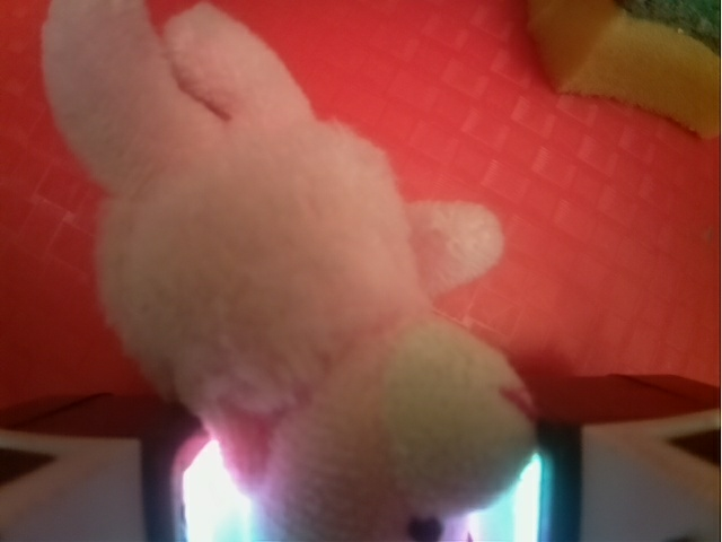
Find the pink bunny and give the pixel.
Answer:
[282, 304]

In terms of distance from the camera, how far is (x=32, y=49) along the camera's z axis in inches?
2.71

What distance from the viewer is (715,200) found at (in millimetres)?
80

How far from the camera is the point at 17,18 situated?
70 mm

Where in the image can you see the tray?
[587,225]

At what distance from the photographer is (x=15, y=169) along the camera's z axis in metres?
0.068

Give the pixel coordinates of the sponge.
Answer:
(637,55)

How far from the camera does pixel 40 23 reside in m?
0.070

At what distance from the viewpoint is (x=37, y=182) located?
0.067 meters
